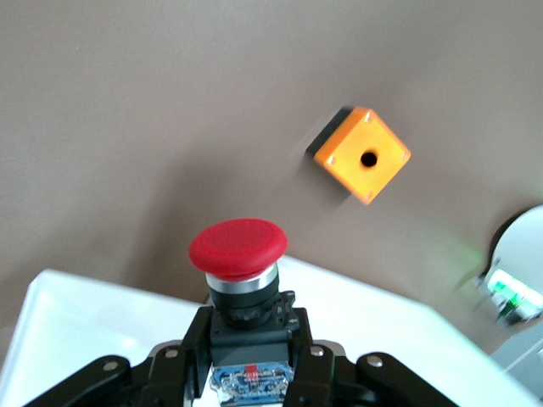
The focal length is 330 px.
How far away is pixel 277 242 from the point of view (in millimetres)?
132

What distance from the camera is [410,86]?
40.8 cm

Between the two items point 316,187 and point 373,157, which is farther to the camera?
point 316,187

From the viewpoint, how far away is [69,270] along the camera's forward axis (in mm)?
382

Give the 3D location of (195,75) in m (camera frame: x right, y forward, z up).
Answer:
(-0.082, 0.344, 0.136)

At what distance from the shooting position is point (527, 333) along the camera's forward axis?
0.657 m

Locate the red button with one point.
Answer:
[237,246]

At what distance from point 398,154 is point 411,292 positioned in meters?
0.274

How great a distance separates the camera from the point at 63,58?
311 mm

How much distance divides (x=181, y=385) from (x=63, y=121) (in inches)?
12.96

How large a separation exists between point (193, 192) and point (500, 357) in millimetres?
705

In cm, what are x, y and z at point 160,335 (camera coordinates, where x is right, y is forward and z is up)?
(-7.5, 21.7, -8.7)

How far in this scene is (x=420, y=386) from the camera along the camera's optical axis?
0.312ft

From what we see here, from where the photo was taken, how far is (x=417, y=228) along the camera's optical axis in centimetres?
49.1

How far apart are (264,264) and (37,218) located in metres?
0.342

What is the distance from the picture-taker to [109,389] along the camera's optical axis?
0.101 metres

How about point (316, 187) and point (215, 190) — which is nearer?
point (215, 190)

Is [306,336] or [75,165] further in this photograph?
[75,165]
